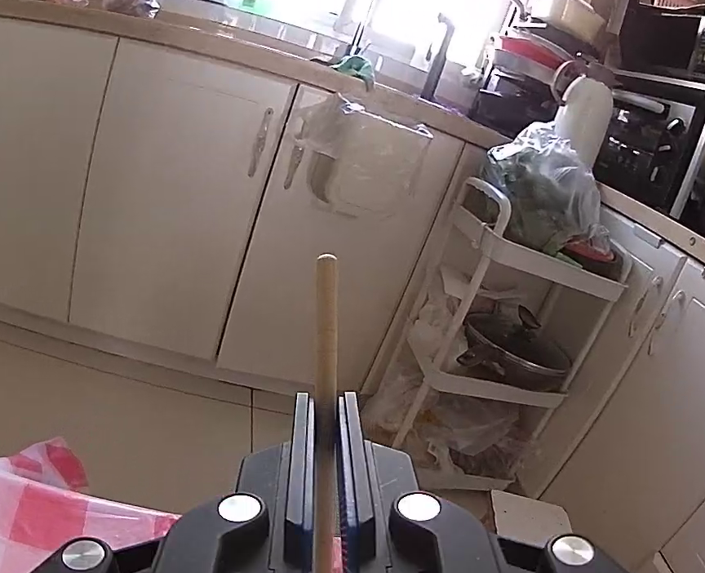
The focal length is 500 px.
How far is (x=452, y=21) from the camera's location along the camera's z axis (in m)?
1.307

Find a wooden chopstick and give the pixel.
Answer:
[325,322]

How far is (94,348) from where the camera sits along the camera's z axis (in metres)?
1.145

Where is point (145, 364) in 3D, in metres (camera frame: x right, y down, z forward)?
(-0.518, 0.198, 1.182)

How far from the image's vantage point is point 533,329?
1112 mm

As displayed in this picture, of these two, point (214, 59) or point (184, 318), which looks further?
point (184, 318)

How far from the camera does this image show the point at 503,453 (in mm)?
1191

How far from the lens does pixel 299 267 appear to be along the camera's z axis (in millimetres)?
1112

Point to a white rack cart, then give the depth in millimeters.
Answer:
[508, 339], 1077 millimeters

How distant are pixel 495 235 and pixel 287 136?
0.455m

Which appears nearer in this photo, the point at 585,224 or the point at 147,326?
the point at 585,224

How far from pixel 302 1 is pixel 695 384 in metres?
1.431

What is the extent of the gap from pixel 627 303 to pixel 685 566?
57.1cm

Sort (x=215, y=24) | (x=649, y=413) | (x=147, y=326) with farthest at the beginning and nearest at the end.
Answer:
(x=215, y=24)
(x=147, y=326)
(x=649, y=413)

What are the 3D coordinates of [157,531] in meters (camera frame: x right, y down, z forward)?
(-0.155, 0.201, 0.352)

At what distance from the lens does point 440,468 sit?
1122mm

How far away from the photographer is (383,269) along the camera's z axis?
3.755 ft

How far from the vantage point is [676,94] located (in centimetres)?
110.9

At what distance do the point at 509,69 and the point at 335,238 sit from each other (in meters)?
0.725
